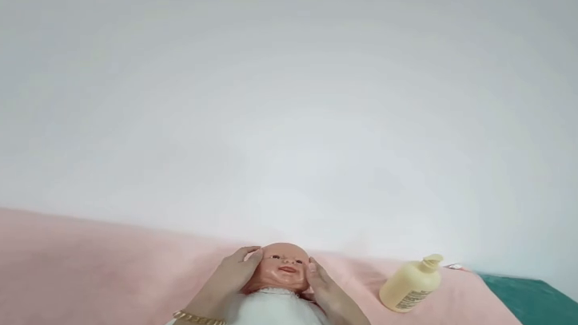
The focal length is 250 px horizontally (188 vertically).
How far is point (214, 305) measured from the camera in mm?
267

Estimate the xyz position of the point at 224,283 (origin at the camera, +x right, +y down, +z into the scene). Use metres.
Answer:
(-0.081, 0.197, 0.293)

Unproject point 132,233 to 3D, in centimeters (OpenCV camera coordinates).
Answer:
(-32.4, 20.1, 55.1)

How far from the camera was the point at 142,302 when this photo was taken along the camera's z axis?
0.353 meters

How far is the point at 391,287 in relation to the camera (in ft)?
1.331

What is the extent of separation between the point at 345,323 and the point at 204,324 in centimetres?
16.7

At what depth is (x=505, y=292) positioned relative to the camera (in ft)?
1.672

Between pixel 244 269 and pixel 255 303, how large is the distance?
0.061 meters

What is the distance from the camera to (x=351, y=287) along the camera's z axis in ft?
1.460

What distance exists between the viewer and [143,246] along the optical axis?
19.28 inches

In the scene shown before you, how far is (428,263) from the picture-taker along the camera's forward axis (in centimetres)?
36.1

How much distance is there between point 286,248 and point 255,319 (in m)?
0.158

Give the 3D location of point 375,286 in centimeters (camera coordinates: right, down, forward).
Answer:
(17.6, 33.9, 44.7)

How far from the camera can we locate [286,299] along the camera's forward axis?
32.0 centimetres

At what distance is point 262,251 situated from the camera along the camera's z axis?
39.4cm
